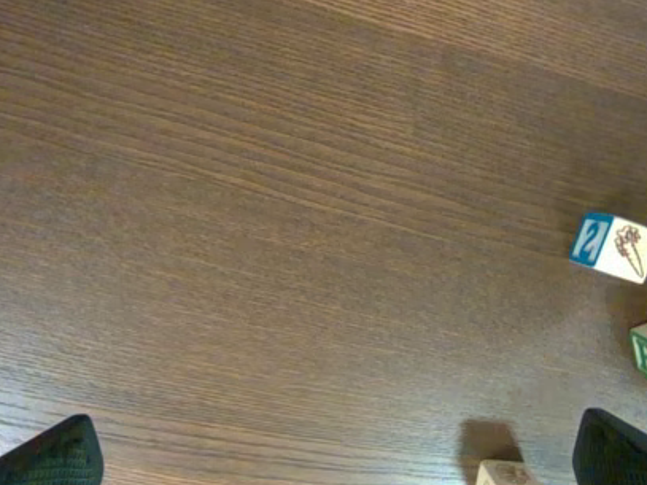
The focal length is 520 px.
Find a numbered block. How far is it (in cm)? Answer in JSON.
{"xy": [617, 244], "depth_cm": 27.3}
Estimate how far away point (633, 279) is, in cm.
27.8
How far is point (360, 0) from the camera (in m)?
0.273
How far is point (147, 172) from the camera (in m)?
0.280
